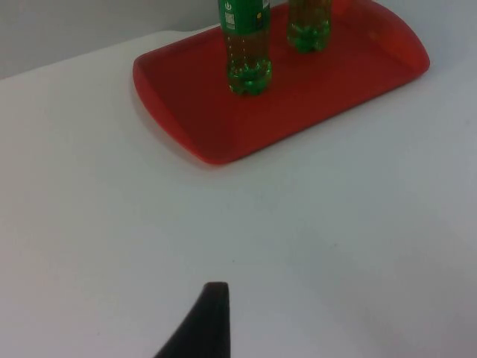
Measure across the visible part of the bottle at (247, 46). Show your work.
True span ~ 5.1 cm
Endpoints: (227, 47), (268, 46)
Apparent span = sqrt((268 - 227)**2 + (47 - 46)**2) = 41 px
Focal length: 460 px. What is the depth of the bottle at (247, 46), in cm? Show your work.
Distance = focal length * true span / apparent span = 460 * 5.1 / 41 = 57.2 cm
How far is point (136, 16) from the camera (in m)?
0.705
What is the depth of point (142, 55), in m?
0.666
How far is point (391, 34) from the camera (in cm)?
66.2
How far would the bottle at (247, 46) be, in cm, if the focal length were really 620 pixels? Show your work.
Distance = focal length * true span / apparent span = 620 * 5.1 / 41 = 77.1 cm
